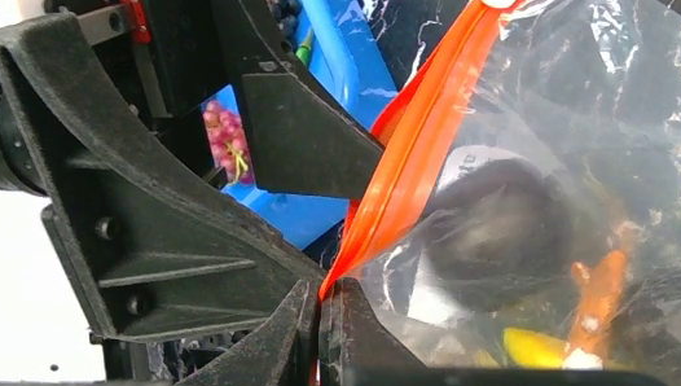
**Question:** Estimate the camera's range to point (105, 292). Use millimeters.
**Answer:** 174 mm

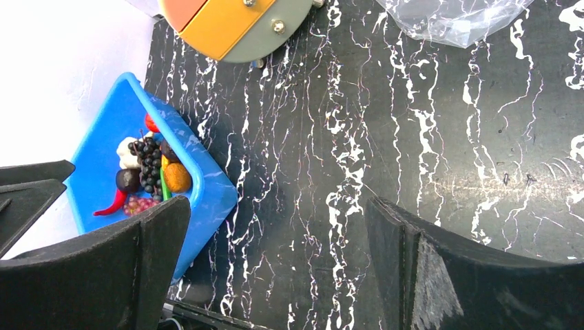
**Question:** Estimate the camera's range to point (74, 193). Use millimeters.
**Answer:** 646 mm

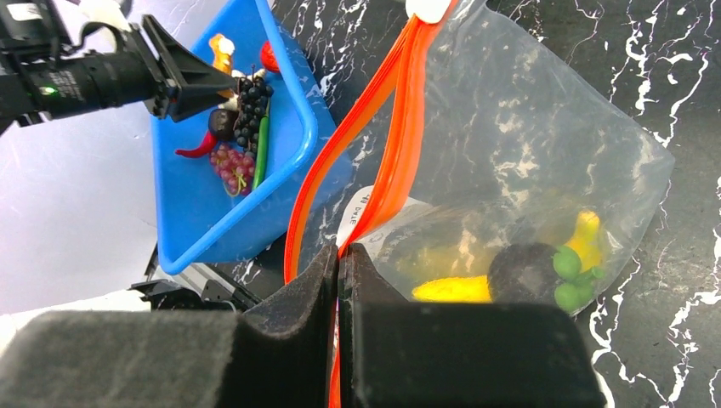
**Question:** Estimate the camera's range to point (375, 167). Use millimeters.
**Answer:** 492 mm

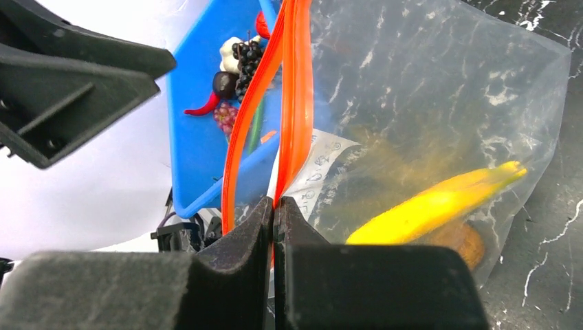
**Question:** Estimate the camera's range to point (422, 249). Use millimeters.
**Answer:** 34 mm

